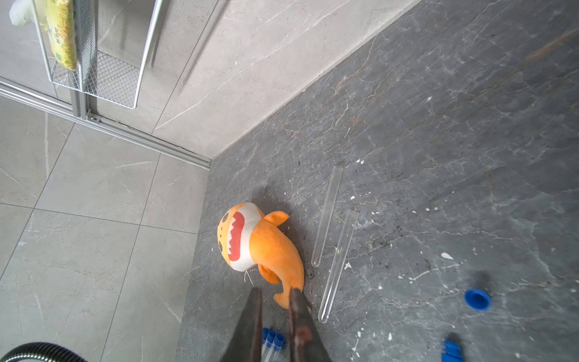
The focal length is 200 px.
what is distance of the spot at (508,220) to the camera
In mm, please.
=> 177 mm
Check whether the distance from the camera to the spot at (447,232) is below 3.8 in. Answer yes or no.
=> No
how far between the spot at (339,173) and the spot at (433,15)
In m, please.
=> 0.234 m
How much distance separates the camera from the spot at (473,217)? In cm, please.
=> 19.5 cm
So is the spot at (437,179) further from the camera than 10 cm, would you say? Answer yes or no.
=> Yes
